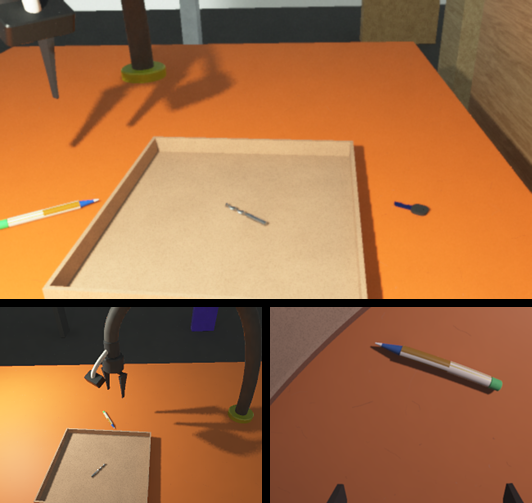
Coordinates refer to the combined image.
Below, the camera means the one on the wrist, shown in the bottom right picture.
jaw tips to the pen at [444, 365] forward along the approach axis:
11 cm.
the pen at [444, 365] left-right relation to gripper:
Right.
